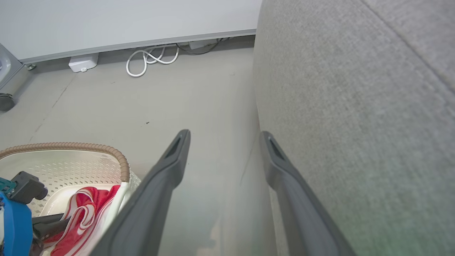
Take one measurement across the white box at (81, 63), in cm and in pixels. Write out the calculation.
Physical size ≈ 9.8 cm
Opposite edges: (69, 65), (97, 61)
Size in pixels = sqrt((97 - 69)^2 + (65 - 61)^2) = 28 px
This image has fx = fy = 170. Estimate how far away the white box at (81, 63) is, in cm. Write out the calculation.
Distance from the camera = focal length * physical size / size in pixels = 170 * 9.8 / 28 = 59.5 cm
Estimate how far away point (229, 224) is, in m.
0.331
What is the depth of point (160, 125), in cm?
47.3
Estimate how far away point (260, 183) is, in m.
0.369
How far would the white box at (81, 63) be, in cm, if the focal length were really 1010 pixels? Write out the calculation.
Distance from the camera = focal length * physical size / size in pixels = 1010 * 9.8 / 28 = 353.5 cm
